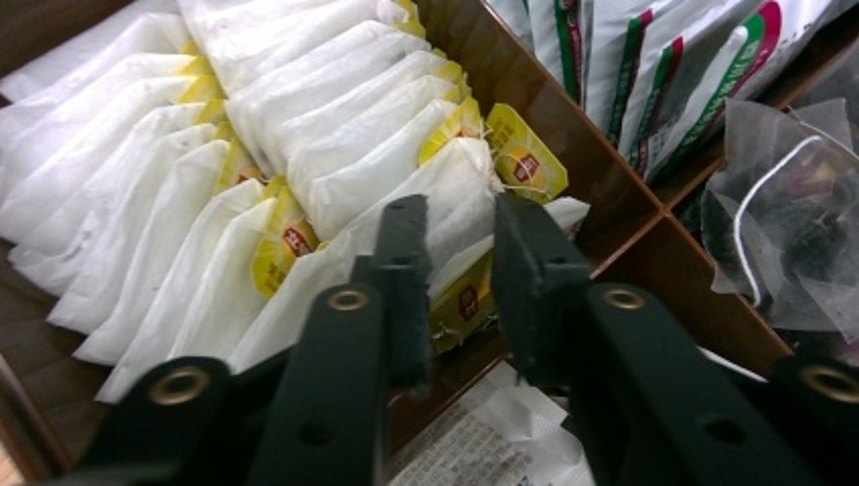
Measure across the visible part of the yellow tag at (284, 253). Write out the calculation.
True size ≈ 2.4 cm
Edges: (267, 297), (301, 210)
Size in the image = √((301 - 267)² + (297 - 210)²) = 93 px
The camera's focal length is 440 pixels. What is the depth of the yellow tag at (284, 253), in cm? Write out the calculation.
Distance = focal length · true size / size in the image = 440 · 2.4 / 93 = 11.4 cm
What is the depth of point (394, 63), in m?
0.123
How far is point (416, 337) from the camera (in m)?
0.080
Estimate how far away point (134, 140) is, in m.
0.105
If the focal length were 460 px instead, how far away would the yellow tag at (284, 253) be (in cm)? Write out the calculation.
Distance = focal length · true size / size in the image = 460 · 2.4 / 93 = 11.9 cm
